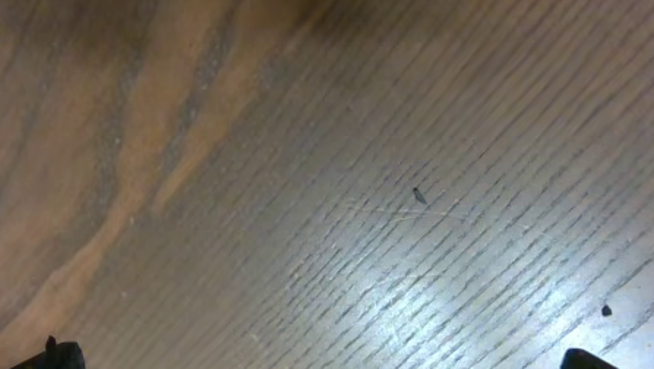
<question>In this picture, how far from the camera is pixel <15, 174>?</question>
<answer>Looks like 17.7cm.</answer>
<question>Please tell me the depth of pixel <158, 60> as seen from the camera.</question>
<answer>Close to 16.1cm.</answer>
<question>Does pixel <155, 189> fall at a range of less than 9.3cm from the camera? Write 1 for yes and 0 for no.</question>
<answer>0</answer>
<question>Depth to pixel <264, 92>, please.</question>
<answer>I'd say 16.2cm.</answer>
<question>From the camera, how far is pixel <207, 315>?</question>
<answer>Roughly 18.9cm from the viewpoint.</answer>
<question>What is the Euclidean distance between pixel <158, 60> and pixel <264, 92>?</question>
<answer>Around 3.7cm.</answer>
